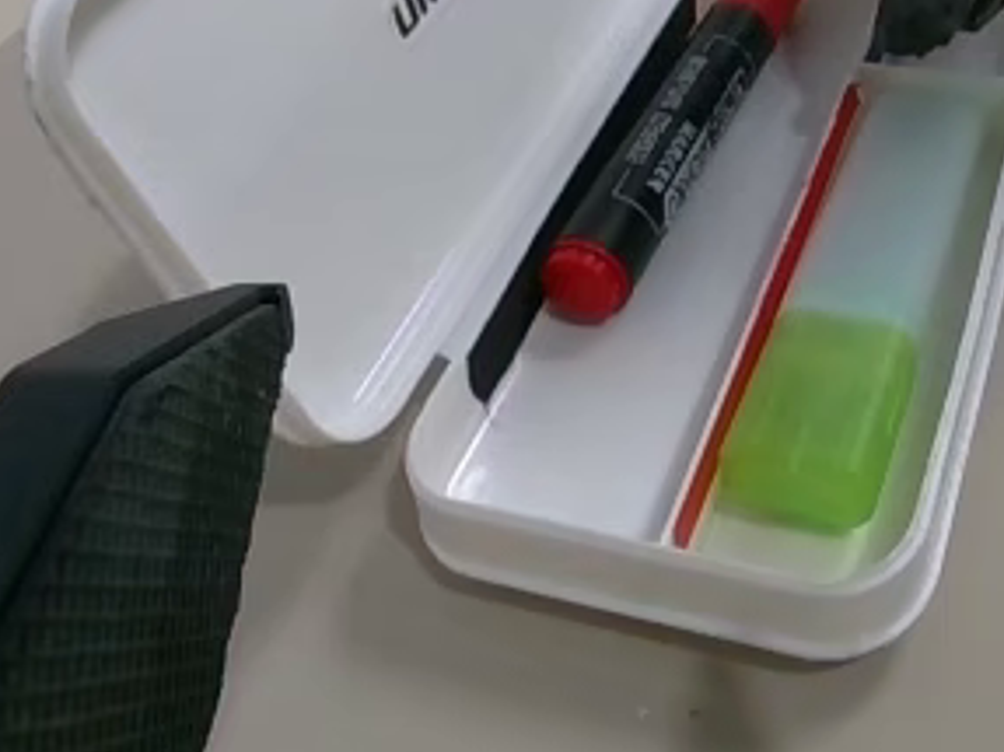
Tell me the width of the green highlighter at column 820, row 421 in the real world.
A: 2.7 centimetres
B: 4.7 centimetres
C: 1.6 centimetres
D: 0.9 centimetres
Answer:
A
camera to the green highlighter at column 820, row 421 distance pls
A: 33.1 centimetres
B: 15.8 centimetres
C: 10.9 centimetres
D: 22.9 centimetres
Answer:
D
Checking: how far is the red marker at column 627, row 215 from my camera right now?
A: 26.3 centimetres
B: 15.9 centimetres
Answer:
A
